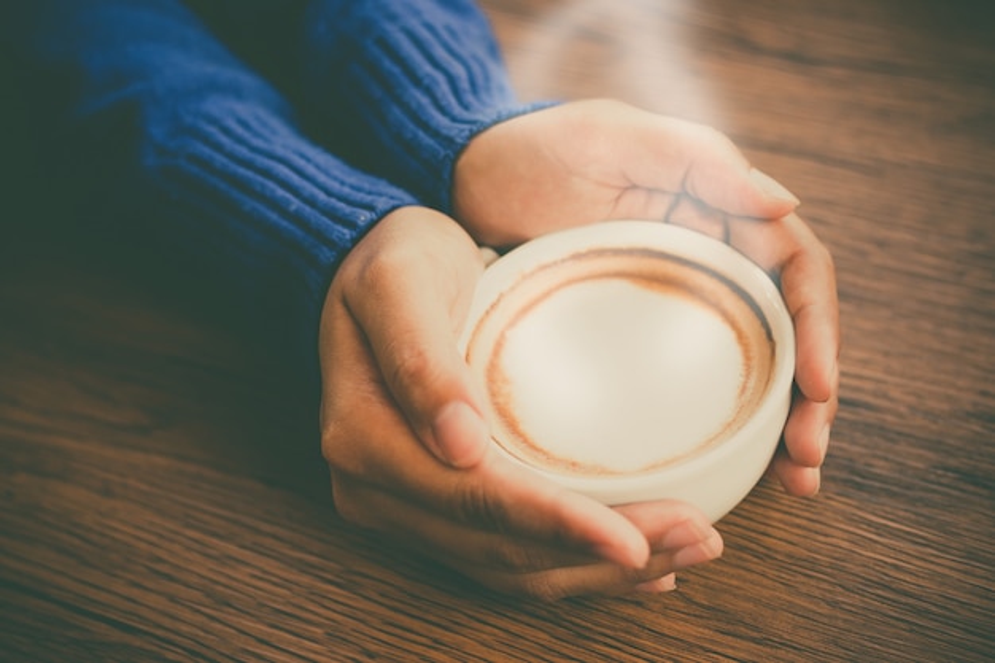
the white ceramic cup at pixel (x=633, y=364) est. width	0.11 meters
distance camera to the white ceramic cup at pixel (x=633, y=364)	0.37 meters
